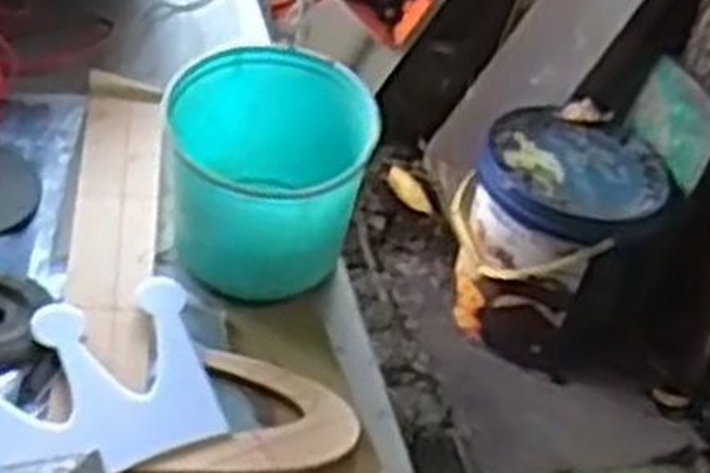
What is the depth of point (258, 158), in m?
0.725
